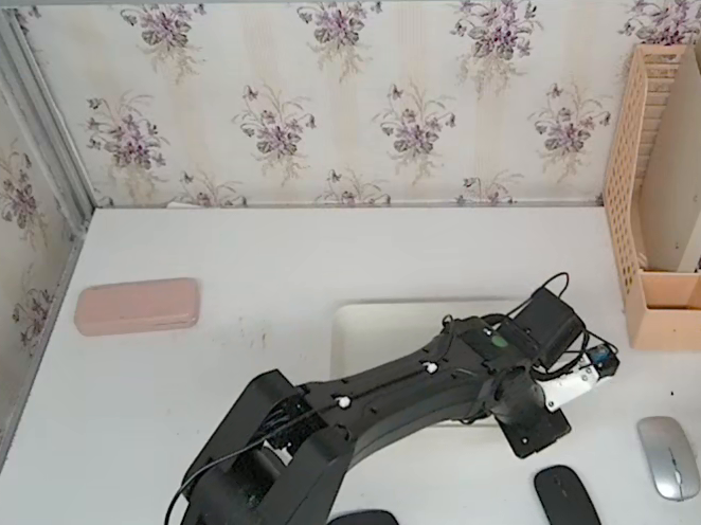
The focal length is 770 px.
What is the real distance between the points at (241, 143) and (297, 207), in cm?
14.0
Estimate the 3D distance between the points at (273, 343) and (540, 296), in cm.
45.4
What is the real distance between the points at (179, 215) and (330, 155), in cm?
26.8
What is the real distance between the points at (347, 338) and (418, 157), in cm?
34.0
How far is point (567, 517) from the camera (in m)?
0.893
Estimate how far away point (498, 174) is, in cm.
123.2
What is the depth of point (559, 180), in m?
1.243
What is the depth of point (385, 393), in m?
0.589
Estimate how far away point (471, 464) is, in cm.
95.3
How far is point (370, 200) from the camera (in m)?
1.262
